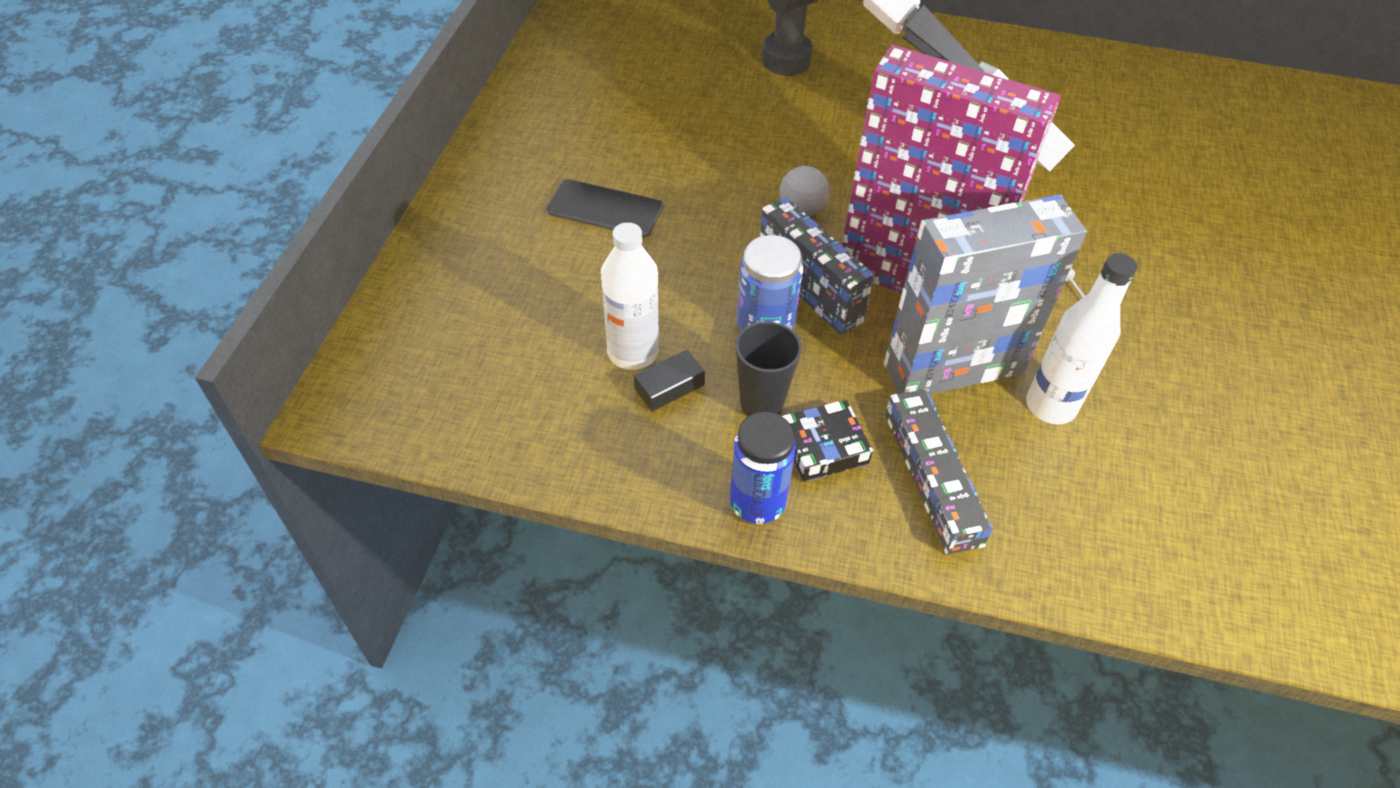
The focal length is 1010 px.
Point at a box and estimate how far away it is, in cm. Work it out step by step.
Location: (828, 441)
Endpoints: (820, 407), (837, 472)
Size in pixels = sqrt((837 - 820)^2 + (472 - 407)^2) = 67 px
True size ≈ 7.9 cm
Depth = focal length * true size / size in pixels = 1010 * 7.9 / 67 = 119.1 cm
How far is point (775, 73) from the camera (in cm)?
155.6
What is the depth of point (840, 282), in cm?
118.2
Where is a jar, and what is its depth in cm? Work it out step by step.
Location: (762, 467)
Endpoints: (732, 465), (791, 470)
Size in pixels = sqrt((791 - 732)^2 + (470 - 465)^2) = 59 px
True size ≈ 5.8 cm
Depth = focal length * true size / size in pixels = 1010 * 5.8 / 59 = 99.3 cm
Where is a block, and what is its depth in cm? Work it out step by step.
Location: (669, 380)
Endpoints: (639, 395), (699, 365)
Size in pixels = sqrt((699 - 639)^2 + (395 - 365)^2) = 67 px
True size ≈ 8.0 cm
Depth = focal length * true size / size in pixels = 1010 * 8.0 / 67 = 120.6 cm
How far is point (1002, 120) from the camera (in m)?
1.038
